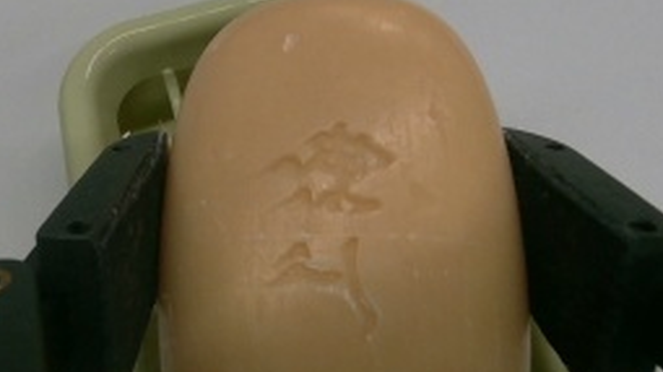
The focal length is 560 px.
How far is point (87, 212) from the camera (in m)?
0.07
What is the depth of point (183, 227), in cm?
7.7
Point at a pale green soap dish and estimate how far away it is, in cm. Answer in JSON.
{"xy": [126, 76], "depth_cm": 13.4}
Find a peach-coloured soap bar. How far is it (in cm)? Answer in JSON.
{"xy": [344, 323], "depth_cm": 6.7}
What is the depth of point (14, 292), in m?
0.06
